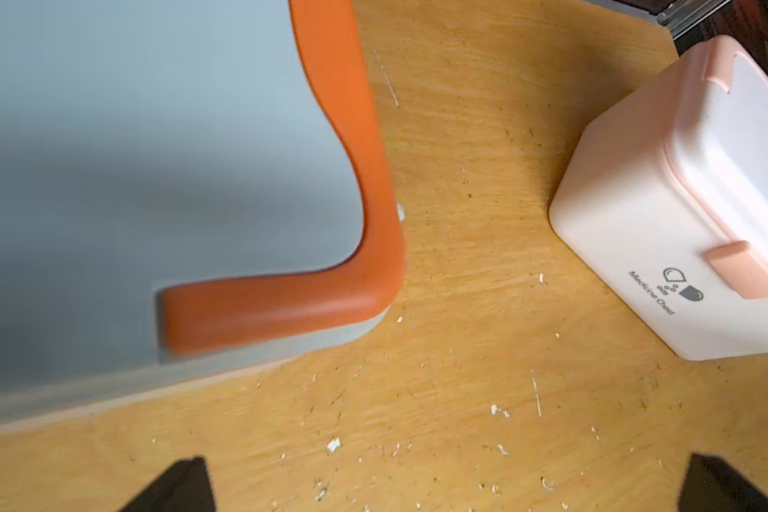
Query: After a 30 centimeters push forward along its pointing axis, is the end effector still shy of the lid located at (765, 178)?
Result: nope
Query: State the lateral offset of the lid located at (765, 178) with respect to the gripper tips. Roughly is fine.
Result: right 23 centimeters
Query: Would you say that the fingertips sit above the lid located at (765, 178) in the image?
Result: nope
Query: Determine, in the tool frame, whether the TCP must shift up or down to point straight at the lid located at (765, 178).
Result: down
